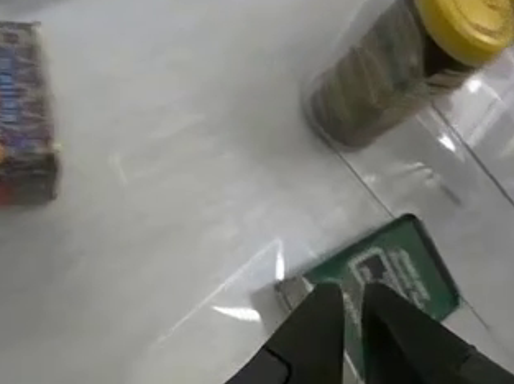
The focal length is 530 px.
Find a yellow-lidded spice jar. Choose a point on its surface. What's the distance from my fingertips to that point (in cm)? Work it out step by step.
Where the fingertips would meet: pixel (356, 309), depth ≈ 11.0 cm
Yellow-lidded spice jar: pixel (444, 30), depth ≈ 21.9 cm
Ahead = object depth − fingertip depth = 21.9 − 11.0 = 10.9 cm
Right of the fingertips ≈ 4.6 cm
Down from the fingertips ≈ -9.6 cm
Total distance = √(ahead² + right² + down²) = √(10.9² + 4.6² + (-9.6)²) = 15.2 cm
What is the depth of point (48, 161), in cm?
19.3
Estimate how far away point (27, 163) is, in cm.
18.9
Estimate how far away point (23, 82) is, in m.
0.194
